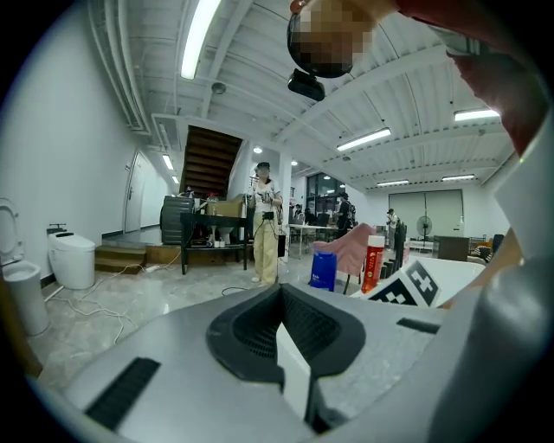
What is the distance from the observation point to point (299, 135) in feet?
9.38

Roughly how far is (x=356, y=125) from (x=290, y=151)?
5.615 ft

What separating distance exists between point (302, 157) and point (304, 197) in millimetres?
3256

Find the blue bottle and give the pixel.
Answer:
[323,271]

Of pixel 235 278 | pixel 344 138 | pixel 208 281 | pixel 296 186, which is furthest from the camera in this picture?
pixel 296 186

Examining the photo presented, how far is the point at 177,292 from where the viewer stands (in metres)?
1.08

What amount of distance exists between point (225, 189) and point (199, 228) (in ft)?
6.36

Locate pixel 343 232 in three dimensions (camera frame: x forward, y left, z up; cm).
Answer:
(338.6, -179.7, -39.4)

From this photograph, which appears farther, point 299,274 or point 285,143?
point 285,143

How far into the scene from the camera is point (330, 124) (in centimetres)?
230.9

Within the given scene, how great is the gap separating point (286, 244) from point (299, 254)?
0.81m

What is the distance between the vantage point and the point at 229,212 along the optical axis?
7.849ft

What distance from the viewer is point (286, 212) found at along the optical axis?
3.12m

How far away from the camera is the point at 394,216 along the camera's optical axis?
13.300ft

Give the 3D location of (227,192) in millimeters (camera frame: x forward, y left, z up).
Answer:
(4106, 1687, 849)

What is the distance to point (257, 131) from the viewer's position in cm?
266.2

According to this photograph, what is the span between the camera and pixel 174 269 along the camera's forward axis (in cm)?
160.9

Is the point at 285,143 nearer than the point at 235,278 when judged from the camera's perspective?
No
